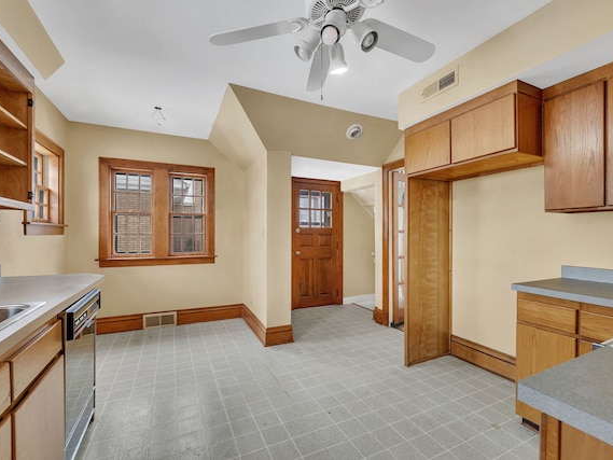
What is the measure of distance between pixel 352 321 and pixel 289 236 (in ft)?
5.58

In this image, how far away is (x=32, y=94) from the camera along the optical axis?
2122mm

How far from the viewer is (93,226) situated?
379cm

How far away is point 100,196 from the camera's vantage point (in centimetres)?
382

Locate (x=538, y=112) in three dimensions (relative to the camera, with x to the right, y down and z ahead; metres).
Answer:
(1.63, -0.83, 2.08)

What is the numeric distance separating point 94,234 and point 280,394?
309 centimetres

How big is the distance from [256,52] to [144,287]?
10.6 feet

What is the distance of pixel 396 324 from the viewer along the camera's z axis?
4070 mm

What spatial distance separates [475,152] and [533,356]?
145cm

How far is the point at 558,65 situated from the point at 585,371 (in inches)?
74.6

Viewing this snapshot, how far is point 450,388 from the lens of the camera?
2.43 m

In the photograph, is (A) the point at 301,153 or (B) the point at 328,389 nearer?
(B) the point at 328,389

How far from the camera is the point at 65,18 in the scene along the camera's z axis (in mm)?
1962

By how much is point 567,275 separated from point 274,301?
267 centimetres

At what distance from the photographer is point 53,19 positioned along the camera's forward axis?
1.98 metres

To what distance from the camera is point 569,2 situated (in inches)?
64.9

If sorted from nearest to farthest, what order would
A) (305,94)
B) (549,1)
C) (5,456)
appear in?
(5,456)
(549,1)
(305,94)

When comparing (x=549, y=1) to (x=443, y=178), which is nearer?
(x=549, y=1)

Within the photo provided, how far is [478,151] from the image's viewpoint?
7.24ft

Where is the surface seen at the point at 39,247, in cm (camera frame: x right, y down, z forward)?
(-262, 17, 298)

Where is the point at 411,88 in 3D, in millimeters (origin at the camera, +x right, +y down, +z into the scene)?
(961, -1296, 2729)

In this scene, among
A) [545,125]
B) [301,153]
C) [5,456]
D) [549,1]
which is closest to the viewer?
[5,456]

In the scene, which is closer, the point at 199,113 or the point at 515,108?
the point at 515,108
